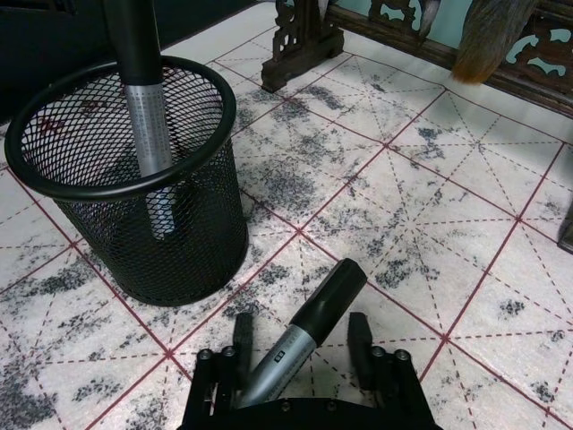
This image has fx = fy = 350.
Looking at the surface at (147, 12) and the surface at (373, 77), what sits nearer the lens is the surface at (147, 12).
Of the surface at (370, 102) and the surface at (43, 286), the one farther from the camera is the surface at (370, 102).
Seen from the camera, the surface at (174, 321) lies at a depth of 0.186 metres.
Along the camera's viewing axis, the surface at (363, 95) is 0.302 metres out.
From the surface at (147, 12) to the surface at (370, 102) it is 0.199 metres.
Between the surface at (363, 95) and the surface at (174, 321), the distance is 0.233 metres.
